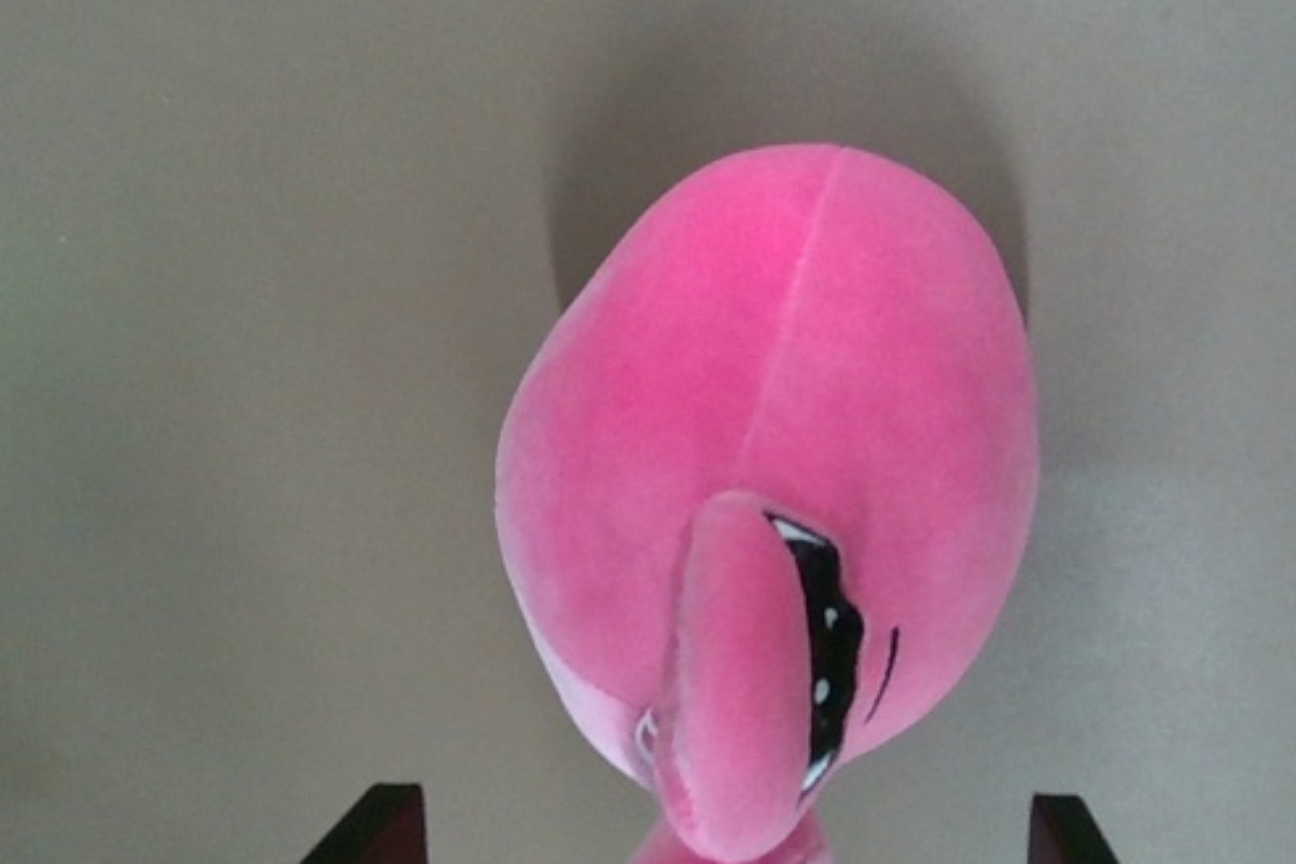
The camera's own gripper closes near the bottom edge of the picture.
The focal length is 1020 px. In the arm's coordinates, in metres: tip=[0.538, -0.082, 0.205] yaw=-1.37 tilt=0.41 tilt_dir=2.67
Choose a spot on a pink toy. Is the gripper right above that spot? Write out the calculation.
Pink toy: at (786, 483)
Going straight down, the gripper lands at: (751, 802)
Error right in the picture ≈ -0.005 m (measured in the arm's xy plane; from this camera angle, the point appears right of the landing spot)
Error up in the picture ≈ 0.041 m
Picture right, in the arm's axes = (cos(yaw), sin(yaw)) = (cos(-1.37), sin(-1.37)) = (0.199, -0.980)
Picture up, in the arm's axes = (-sin(yaw), cos(yaw)) = (0.980, 0.199)
Move = error right × picture right + error up × picture up = -0.005 × (0.199, -0.980) + 0.041 × (0.980, 0.199) = (0.039, 0.013) m
Target = tip + move = (0.538, -0.082) + (0.039, 0.013) = (0.577, -0.069) m
Length of the move = √(0.039² + 0.013²) = 0.041 m
Lined up (within 0.02 m)? 0.041 ≥ 0.02, so no
